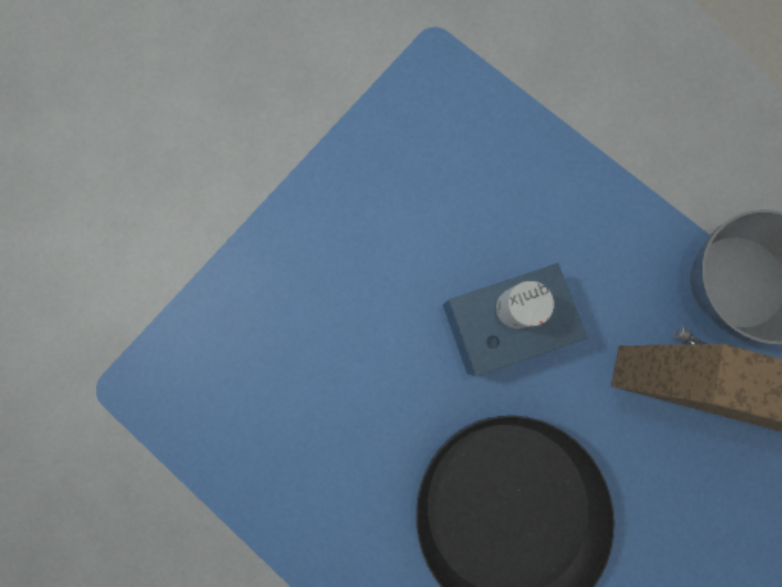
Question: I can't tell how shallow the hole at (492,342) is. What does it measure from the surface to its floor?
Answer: 0.6 cm

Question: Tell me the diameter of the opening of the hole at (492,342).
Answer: 0.9 cm

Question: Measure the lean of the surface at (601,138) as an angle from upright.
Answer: 89 degrees

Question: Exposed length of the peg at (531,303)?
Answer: 3.3 cm

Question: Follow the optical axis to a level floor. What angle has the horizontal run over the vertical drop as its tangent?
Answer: 7 degrees

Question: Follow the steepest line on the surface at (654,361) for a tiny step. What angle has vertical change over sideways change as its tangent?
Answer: 90 degrees

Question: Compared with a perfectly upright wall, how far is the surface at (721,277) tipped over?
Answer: 90 degrees

